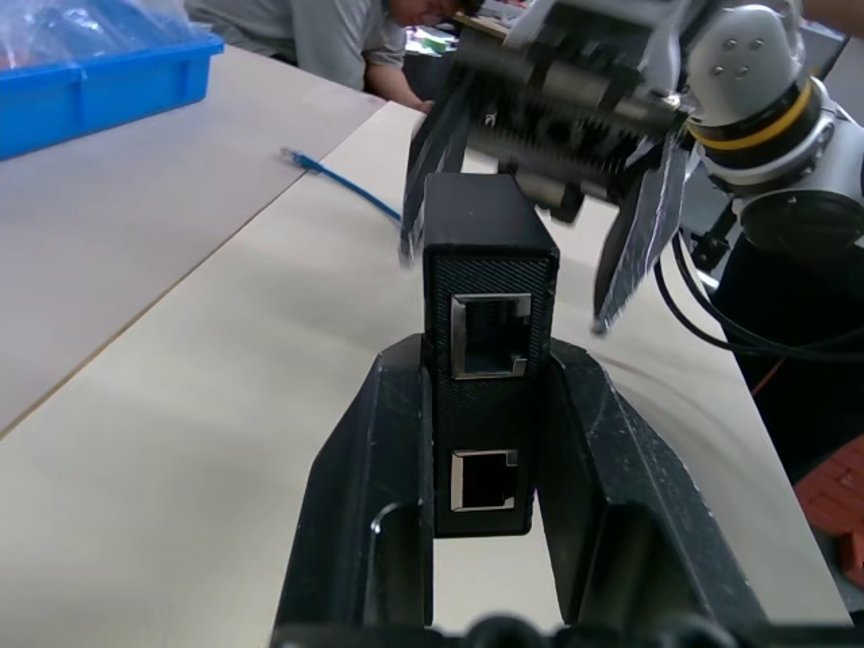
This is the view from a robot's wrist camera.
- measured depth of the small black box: 0.076m
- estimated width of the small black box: 0.019m
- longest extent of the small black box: 0.066m
